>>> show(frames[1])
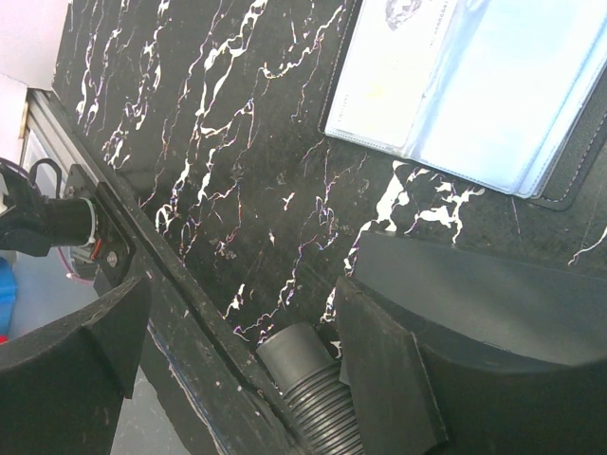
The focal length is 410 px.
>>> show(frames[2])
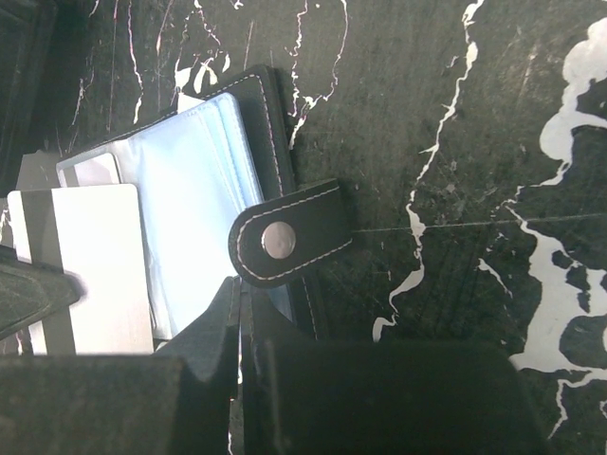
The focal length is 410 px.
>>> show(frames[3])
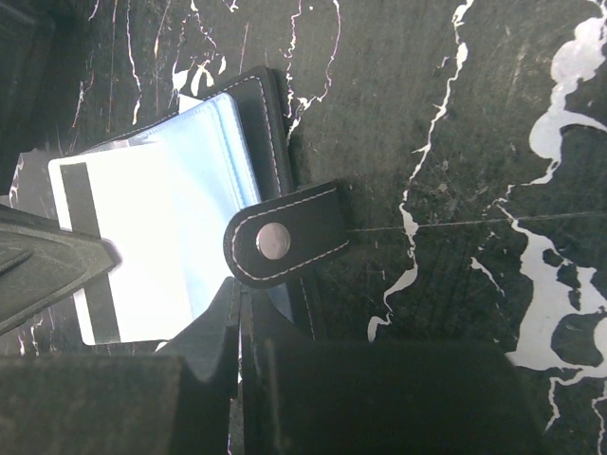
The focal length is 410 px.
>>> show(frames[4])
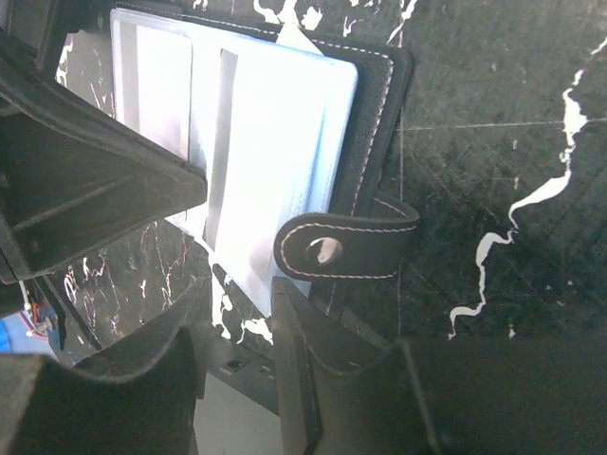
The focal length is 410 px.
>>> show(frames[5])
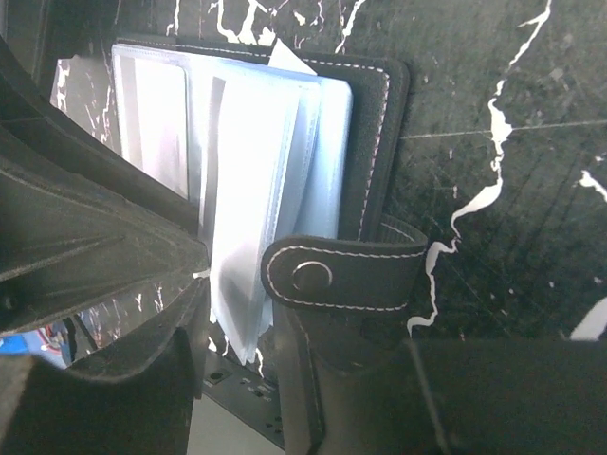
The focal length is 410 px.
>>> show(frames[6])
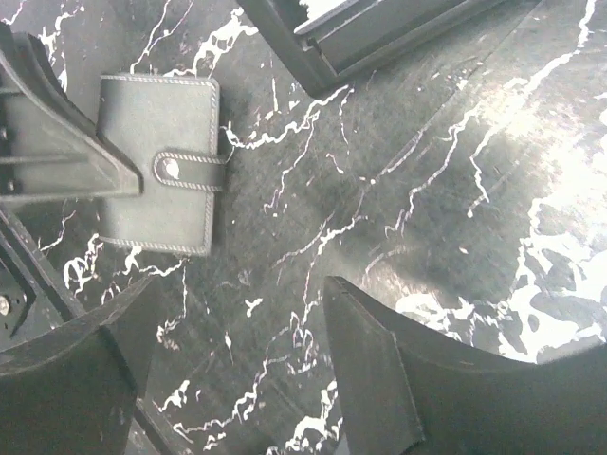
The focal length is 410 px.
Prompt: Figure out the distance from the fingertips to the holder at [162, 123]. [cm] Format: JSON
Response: {"answer_cm": 12.7}

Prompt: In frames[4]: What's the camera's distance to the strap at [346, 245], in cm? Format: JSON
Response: {"answer_cm": 11.7}

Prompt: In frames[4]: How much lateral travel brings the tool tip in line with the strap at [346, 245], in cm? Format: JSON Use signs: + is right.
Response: {"right_cm": 3.0}

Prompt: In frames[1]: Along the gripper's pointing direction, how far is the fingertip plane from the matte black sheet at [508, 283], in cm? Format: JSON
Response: {"answer_cm": 2.4}

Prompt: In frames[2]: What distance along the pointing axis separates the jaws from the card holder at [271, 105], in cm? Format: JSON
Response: {"answer_cm": 3.6}

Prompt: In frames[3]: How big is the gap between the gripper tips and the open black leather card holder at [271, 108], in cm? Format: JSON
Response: {"answer_cm": 6.2}

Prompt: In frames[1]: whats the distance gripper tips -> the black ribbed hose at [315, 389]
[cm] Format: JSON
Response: {"answer_cm": 15.1}

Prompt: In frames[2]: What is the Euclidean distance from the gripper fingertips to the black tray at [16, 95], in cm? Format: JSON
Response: {"answer_cm": 16.2}

